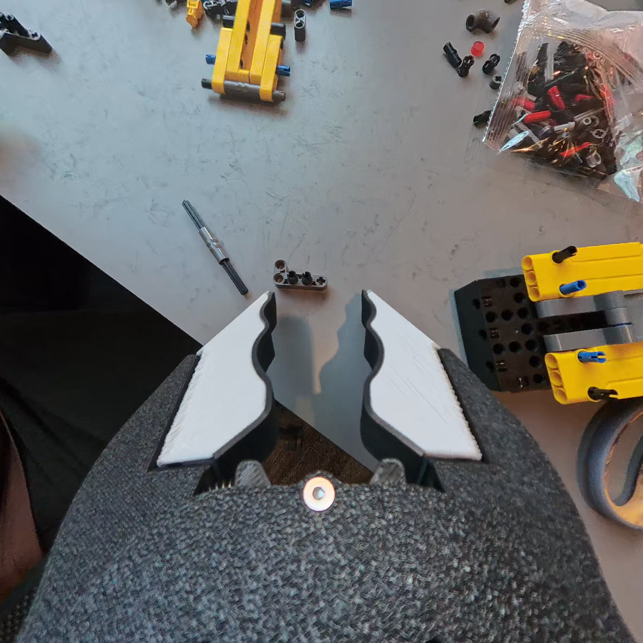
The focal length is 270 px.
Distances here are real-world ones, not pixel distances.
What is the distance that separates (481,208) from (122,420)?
0.32 m

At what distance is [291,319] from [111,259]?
0.12m

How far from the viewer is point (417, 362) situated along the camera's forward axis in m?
0.09

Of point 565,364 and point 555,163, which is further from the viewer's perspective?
point 555,163

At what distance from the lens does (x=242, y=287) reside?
15.7cm

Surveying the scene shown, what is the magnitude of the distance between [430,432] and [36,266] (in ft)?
1.49

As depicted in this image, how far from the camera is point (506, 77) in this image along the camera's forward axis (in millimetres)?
158

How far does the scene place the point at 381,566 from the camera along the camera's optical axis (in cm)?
4.3

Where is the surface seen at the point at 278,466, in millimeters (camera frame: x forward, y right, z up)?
(785, -124, -423)

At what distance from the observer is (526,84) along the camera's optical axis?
0.17 meters

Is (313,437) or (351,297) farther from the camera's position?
(313,437)

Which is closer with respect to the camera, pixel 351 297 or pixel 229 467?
pixel 229 467

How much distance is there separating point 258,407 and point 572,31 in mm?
268

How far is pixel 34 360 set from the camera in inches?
9.47

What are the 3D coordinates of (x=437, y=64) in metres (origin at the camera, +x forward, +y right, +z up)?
(0.186, 0.080, 0.178)

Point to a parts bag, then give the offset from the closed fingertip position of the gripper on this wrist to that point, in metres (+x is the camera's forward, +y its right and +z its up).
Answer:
(574, 104), offset (0.015, 0.158, 0.121)

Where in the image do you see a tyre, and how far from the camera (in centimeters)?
[612, 462], 14.7 centimeters

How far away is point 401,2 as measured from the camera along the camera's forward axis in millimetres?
194

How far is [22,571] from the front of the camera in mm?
210
